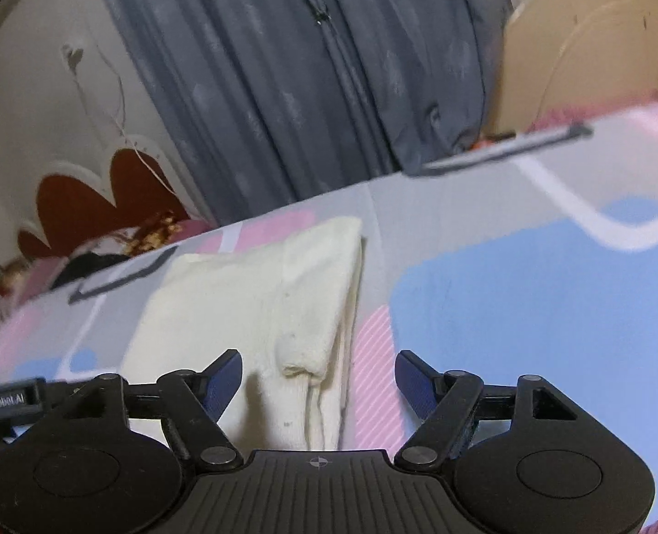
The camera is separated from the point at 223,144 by 116 cm.
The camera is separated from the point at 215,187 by 130 cm.
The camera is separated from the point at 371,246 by 30 cm.
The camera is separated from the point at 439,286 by 24 cm.
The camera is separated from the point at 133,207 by 137 cm.
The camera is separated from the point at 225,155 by 118 cm.
